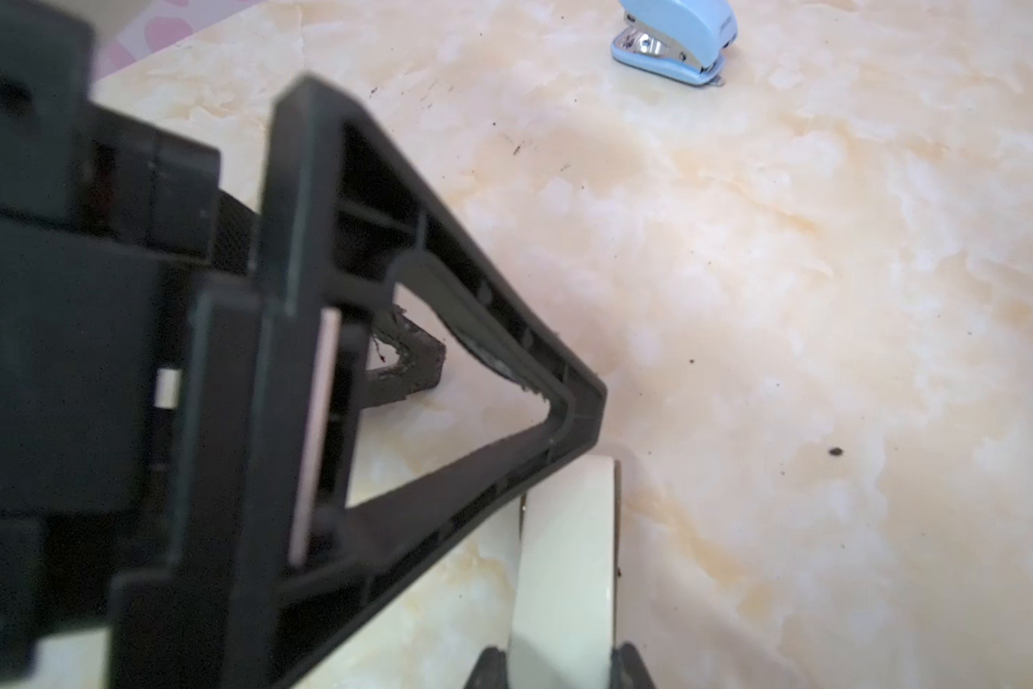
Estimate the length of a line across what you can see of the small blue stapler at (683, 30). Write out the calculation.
Actual size ≈ 5.2 cm
Opposite edges: (628, 25), (736, 36)
Apparent size = √((736 - 628)² + (36 - 25)²) = 109 px
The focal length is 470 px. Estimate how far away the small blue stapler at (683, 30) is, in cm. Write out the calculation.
Depth = focal length · actual size / apparent size = 470 · 5.2 / 109 = 22.4 cm
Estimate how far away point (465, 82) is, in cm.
25.2
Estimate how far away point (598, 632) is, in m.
0.092
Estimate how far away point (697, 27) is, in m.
0.216
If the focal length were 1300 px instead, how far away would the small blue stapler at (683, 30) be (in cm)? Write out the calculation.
Depth = focal length · actual size / apparent size = 1300 · 5.2 / 109 = 62.0 cm
